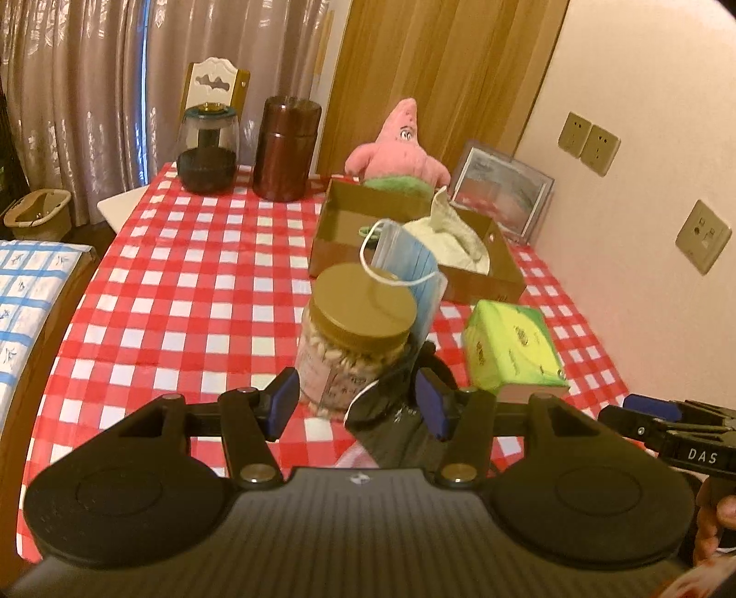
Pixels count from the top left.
the brown canister at (285,147) z-depth: 0.58 m.
the pink star plush at (398,152) observed depth: 0.64 m.
range to the gold-lidded jar at (357,331): 0.26 m.
the green tissue pack at (511,345) depth (from camera): 0.36 m.
range offset point (568,198) behind the blue face mask at (414,272): 0.33 m.
